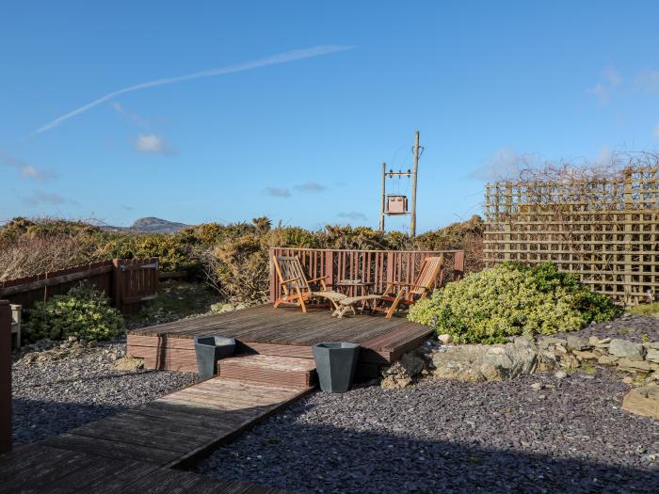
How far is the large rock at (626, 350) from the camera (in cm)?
560.5
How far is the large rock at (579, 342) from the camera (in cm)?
595.7
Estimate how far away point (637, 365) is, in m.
5.508
